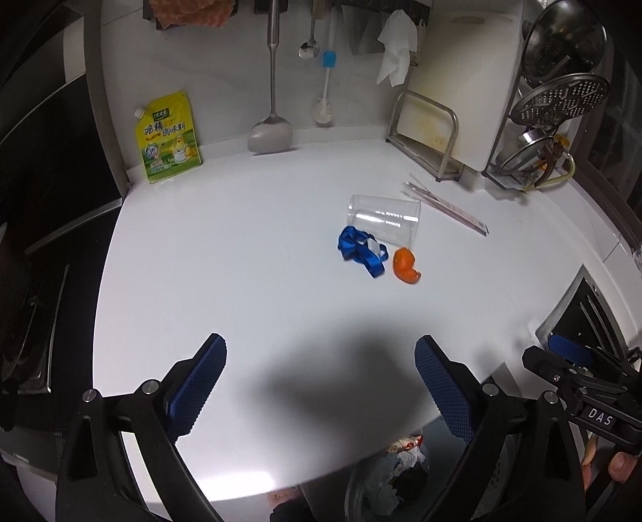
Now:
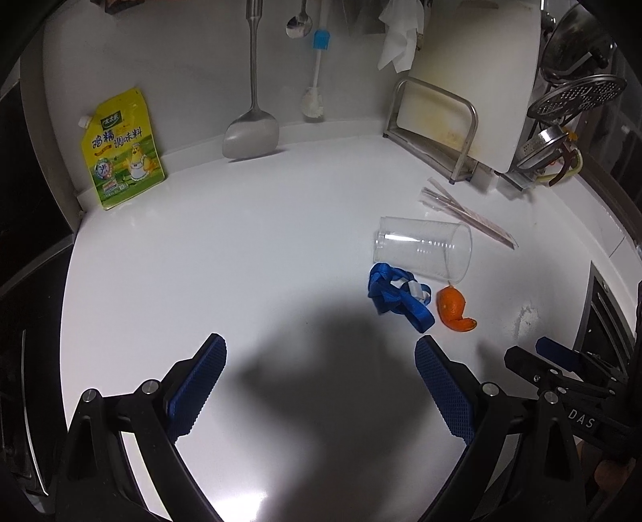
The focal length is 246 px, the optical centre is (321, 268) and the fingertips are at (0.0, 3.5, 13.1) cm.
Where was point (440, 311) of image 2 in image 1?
[394, 265]
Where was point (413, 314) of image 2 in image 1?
[367, 261]
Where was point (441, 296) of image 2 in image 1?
[395, 254]
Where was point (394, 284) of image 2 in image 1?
[358, 242]
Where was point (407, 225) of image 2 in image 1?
[370, 200]
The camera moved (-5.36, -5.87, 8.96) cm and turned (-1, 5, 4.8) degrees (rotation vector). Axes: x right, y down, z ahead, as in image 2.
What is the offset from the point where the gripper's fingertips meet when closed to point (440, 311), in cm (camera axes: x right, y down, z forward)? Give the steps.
Match in image 1: (394, 265)
Lens distortion: too large to triangulate
Estimated depth ≈ 22.2 cm
Right of the camera ≈ 11.9 cm
Down from the camera ≈ 4.3 cm
Offset = (right, down, depth) − fingertips = (11.9, 4.3, 22.2) − (0.0, 3.5, 13.1) = (11.9, 0.8, 9.1) cm
Would the fingertips close on that exact spot? no
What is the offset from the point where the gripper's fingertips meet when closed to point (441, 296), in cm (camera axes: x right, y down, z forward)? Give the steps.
Match in image 1: (395, 254)
Lens distortion: too large to triangulate
Estimated depth ≈ 22.5 cm
Right of the camera ≈ 12.0 cm
Down from the camera ≈ 2.8 cm
Offset = (right, down, depth) − fingertips = (12.0, 2.8, 22.5) − (0.0, 3.5, 13.1) = (12.0, -0.7, 9.4) cm
Would the fingertips close on that exact spot? no
